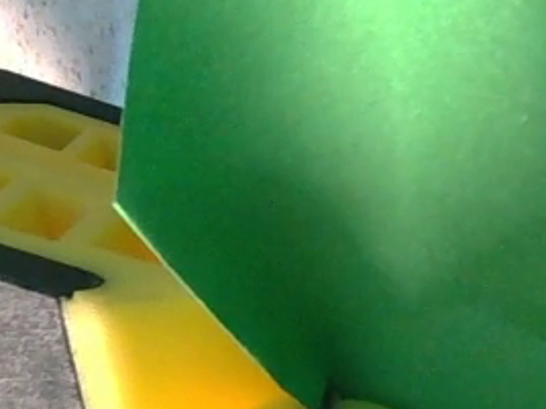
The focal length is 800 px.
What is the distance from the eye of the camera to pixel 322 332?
84 millimetres

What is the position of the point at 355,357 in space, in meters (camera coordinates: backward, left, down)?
(-0.083, -0.009, 0.016)

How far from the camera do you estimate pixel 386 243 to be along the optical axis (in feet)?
0.247

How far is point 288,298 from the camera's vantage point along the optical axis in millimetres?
83

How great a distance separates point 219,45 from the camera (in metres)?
0.075

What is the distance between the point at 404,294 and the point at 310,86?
22 mm

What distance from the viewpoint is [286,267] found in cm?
8.2

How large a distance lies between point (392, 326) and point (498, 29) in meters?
0.031

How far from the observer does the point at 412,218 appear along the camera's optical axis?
7.3 centimetres

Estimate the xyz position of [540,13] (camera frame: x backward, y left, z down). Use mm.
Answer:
(-62, -22, -15)

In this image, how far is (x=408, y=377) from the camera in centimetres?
8.0

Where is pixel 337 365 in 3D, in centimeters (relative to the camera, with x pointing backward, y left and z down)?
(-8.5, -0.7, 1.7)

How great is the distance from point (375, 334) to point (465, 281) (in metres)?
0.012

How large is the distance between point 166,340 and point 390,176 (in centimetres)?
3.0

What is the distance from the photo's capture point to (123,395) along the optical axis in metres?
0.084

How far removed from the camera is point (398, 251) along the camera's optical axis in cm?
7.5

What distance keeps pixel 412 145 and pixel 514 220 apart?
0.036 ft
